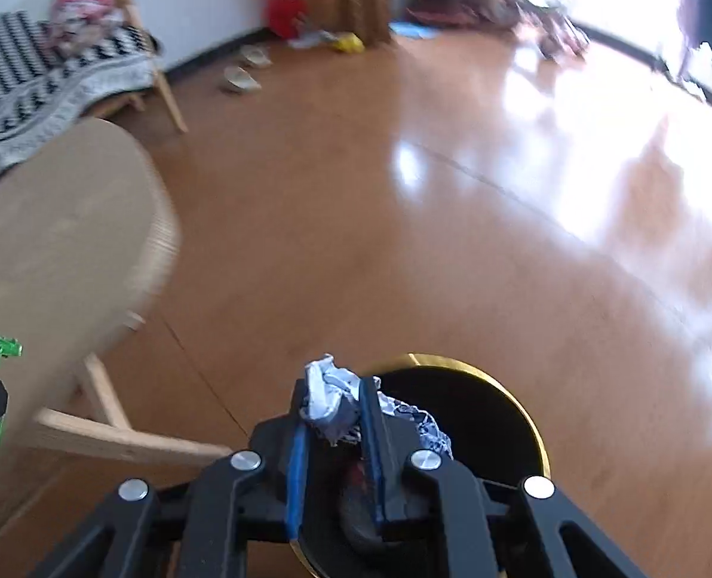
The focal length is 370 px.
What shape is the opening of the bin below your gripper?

Round

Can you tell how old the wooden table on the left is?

No, I can't tell its age.

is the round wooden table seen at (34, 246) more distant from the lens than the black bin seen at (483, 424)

no

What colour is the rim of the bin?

Gold

